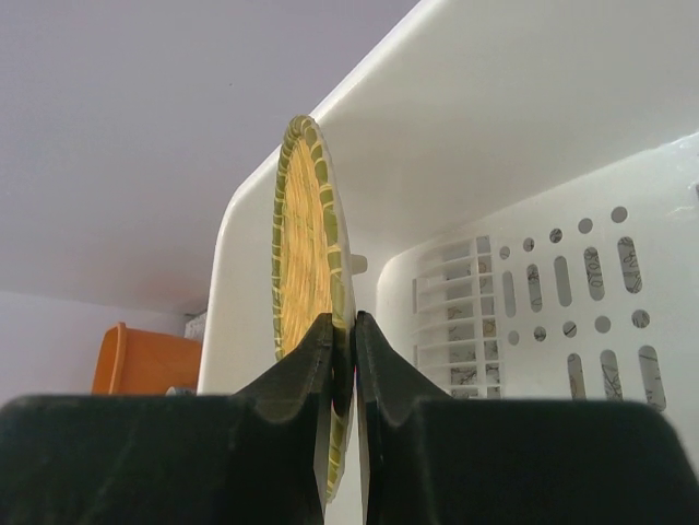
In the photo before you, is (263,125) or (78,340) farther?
(78,340)

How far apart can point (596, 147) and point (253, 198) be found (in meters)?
0.217

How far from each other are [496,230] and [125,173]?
34.1 centimetres

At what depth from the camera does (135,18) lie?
24.7cm

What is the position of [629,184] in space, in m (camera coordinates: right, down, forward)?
(0.151, -0.045, 0.228)

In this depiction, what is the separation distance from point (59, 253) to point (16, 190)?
0.214 meters

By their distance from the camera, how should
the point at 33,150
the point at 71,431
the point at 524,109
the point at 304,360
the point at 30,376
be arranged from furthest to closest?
the point at 30,376, the point at 33,150, the point at 524,109, the point at 304,360, the point at 71,431

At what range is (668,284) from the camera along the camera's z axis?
204mm

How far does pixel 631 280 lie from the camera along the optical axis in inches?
8.57

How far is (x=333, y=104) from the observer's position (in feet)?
0.711

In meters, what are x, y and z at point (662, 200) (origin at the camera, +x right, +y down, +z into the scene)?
(0.157, -0.033, 0.213)

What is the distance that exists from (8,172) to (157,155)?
0.161m

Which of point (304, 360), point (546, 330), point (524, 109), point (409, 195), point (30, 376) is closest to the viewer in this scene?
point (304, 360)

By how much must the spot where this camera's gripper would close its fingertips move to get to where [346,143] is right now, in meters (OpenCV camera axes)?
(0.000, -0.089, 0.093)

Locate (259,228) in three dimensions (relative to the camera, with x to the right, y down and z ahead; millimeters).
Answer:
(-70, -30, 332)

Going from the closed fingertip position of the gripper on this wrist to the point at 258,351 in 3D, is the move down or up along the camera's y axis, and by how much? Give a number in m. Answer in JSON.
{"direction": "down", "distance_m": 0.044}

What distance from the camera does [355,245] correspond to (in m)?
0.363

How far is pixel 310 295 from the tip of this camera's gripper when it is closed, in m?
0.049

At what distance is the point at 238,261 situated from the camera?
328 mm

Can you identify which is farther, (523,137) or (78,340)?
(78,340)

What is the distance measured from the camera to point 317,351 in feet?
0.343

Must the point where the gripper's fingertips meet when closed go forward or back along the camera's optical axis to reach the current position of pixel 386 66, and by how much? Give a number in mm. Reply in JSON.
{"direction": "forward", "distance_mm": 40}

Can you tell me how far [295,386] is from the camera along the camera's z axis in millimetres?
83

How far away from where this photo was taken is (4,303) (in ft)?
2.758

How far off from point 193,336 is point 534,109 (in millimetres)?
854

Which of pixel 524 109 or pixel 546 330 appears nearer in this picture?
pixel 524 109

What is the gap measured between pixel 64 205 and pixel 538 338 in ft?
1.632
